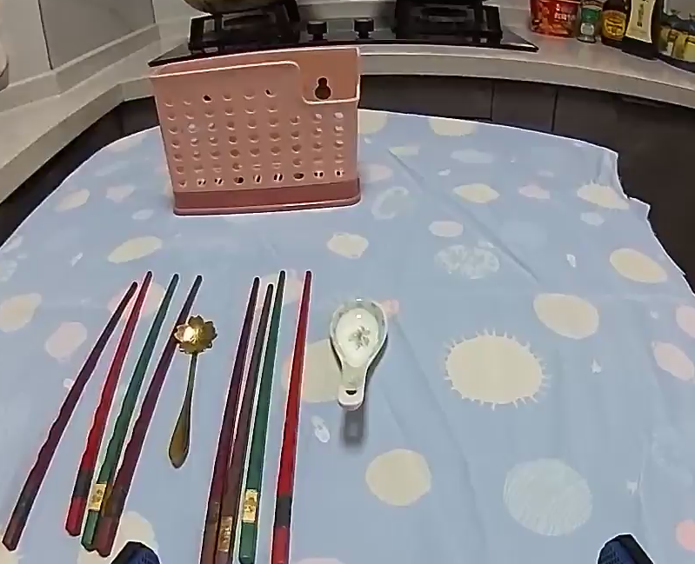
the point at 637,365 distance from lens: 33 cm
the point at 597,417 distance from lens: 29 cm
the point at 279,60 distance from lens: 49 cm
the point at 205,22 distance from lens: 113 cm
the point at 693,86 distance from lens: 88 cm
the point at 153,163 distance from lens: 64 cm
